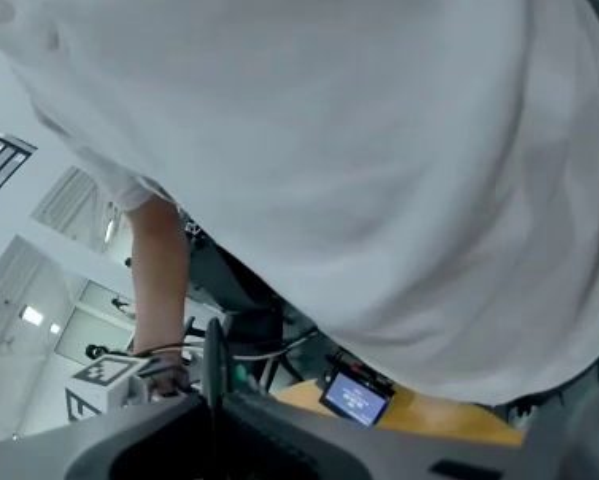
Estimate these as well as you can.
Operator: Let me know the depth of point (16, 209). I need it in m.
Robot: Around 1.187 metres.
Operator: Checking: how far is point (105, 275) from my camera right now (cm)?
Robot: 165.8 centimetres or so.
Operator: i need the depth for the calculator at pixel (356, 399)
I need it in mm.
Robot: 394 millimetres from the camera.
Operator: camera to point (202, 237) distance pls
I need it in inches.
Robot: Maybe 46.8 inches.
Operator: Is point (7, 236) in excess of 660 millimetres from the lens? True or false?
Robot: true
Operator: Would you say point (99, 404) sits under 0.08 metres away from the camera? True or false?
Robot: false
